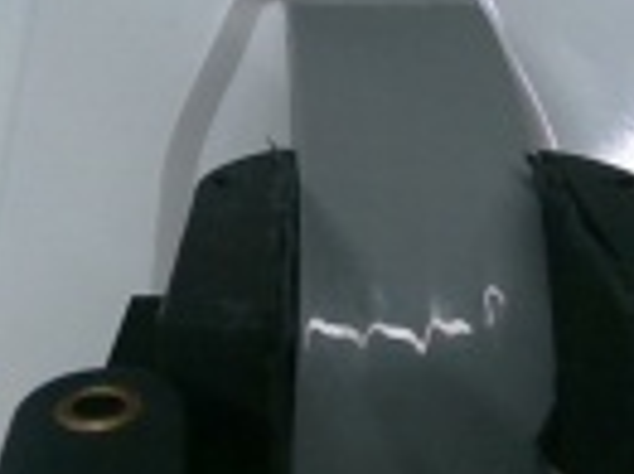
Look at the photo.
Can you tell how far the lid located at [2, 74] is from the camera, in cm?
16.3 cm.
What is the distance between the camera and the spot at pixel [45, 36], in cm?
16.5 cm.
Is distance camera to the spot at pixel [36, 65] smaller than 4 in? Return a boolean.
False
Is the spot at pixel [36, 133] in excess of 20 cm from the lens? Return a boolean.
False
